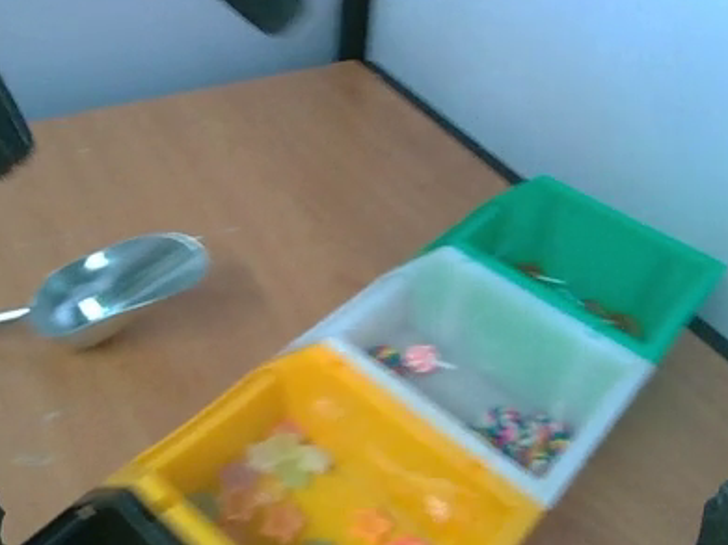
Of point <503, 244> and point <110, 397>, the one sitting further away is point <503, 244>.
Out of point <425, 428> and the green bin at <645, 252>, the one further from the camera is the green bin at <645, 252>.
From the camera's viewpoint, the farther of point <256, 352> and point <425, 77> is point <425, 77>.
